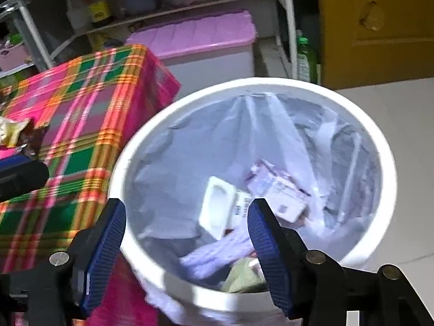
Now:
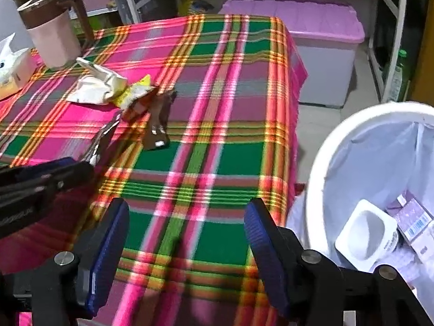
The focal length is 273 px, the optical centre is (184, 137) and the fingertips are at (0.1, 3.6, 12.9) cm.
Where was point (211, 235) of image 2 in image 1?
[54, 216]
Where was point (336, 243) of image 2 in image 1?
[200, 219]
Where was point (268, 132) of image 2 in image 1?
[100, 137]
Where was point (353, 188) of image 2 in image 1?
[197, 168]
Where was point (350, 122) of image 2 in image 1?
[165, 112]
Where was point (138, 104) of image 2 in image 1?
[22, 139]
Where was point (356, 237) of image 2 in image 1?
[216, 210]
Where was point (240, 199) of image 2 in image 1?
[73, 188]
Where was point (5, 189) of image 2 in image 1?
out of view
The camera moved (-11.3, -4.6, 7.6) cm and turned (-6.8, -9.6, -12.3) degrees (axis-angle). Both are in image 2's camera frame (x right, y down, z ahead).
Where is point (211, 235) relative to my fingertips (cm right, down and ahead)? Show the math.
Same point in image 1: (54, 216)
Lens distortion: too large to triangulate
Depth by eye ≈ 18.0 cm
Right of the camera ≈ 1.9 cm
Down from the camera ≈ 6.8 cm
Offset = (right, down, depth) - fingertips = (1.9, 6.8, 18.0) - (0.1, 3.6, 12.9) = (1.8, 3.2, 5.1) cm
If I closed now, would that point be between the fingertips? no
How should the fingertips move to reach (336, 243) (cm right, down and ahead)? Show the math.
Same point in image 1: (200, 219)
Lens distortion: too large to triangulate
Depth by eye ≈ 24.8 cm
Right of the camera ≈ 16.7 cm
Down from the camera ≈ 11.5 cm
Offset = (right, down, depth) - fingertips = (16.7, 11.5, 24.8) - (0.1, 3.6, 12.9) = (16.6, 7.9, 11.9) cm
If I closed now, would that point be between the fingertips? no
